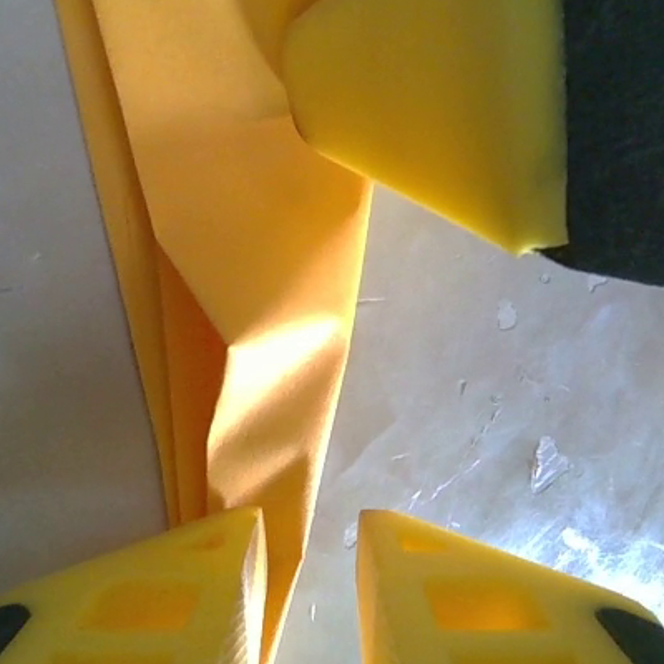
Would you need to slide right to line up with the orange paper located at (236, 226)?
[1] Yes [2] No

2

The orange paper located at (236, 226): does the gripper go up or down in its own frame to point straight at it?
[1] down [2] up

2

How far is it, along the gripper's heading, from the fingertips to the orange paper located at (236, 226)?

1.4 cm.

